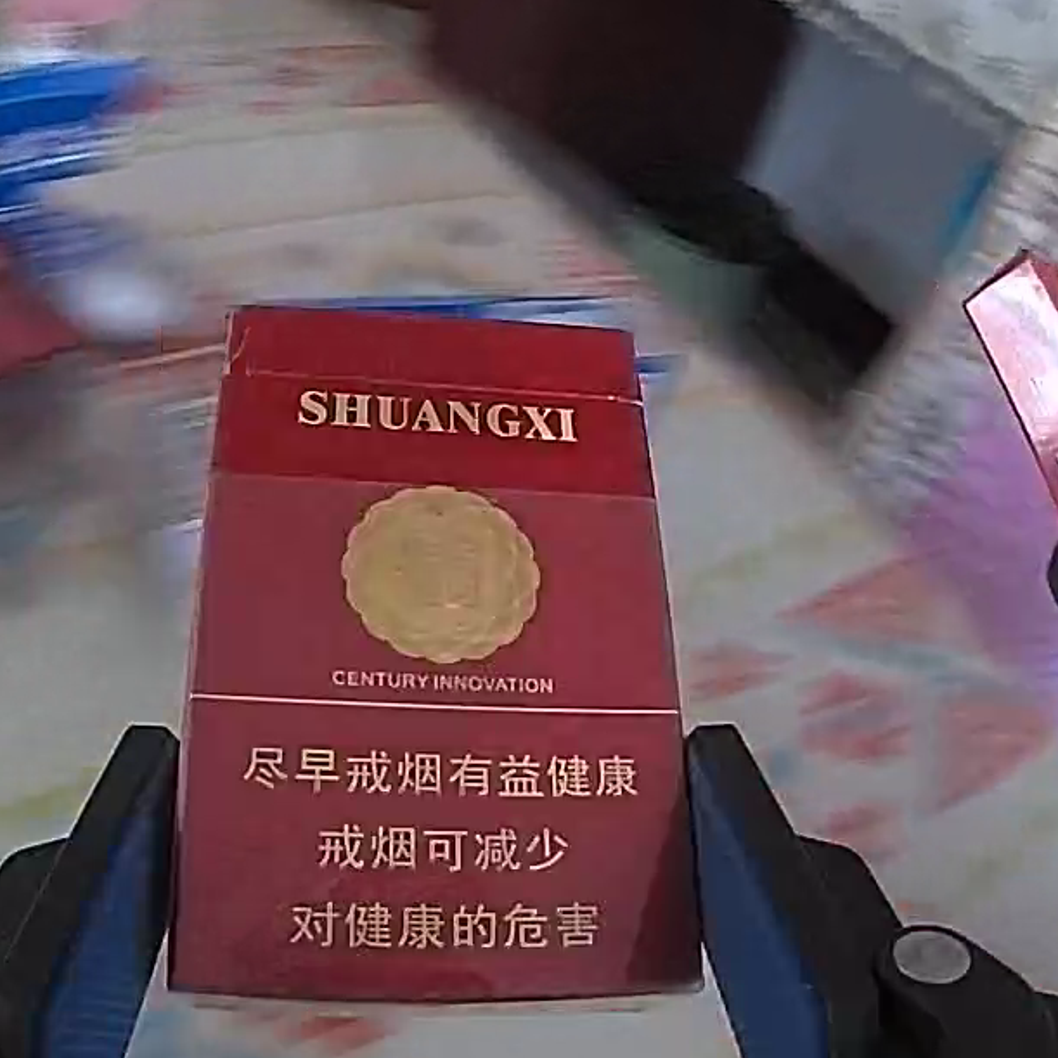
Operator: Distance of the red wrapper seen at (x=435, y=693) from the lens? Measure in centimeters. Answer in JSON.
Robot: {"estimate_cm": 11.3}
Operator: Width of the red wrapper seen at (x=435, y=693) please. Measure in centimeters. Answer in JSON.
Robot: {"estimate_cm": 5.4}
